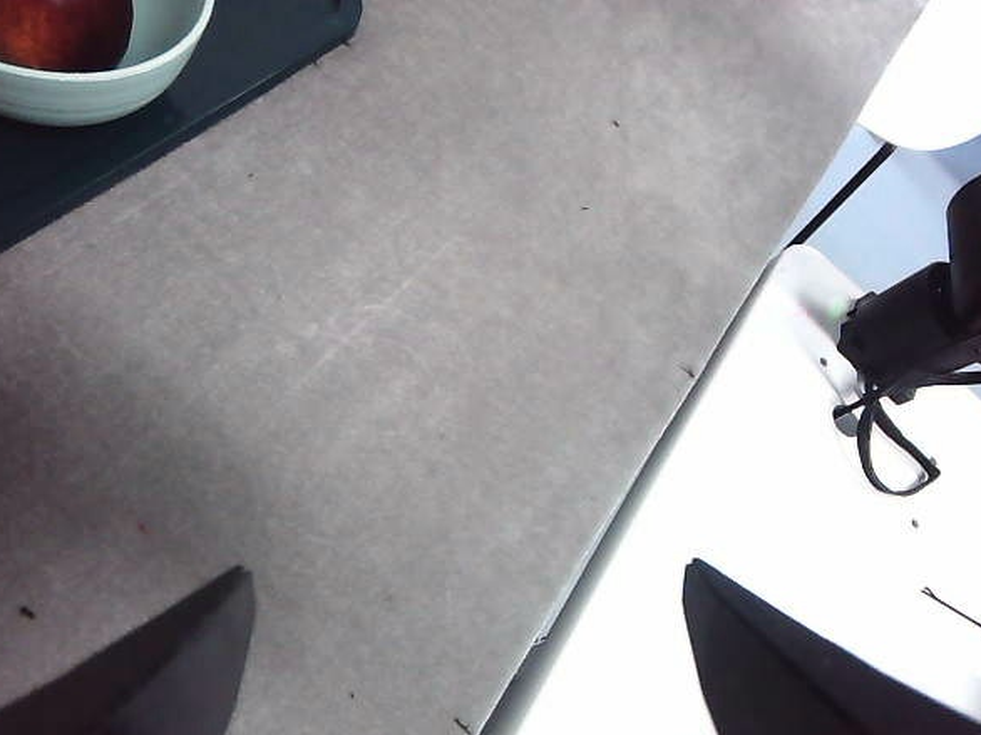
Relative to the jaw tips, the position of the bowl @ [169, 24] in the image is higher.
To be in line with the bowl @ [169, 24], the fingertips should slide 12.4 centimeters left.
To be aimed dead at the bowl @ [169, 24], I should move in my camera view up.
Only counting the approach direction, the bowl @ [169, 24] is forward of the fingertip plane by 24.1 centimeters.
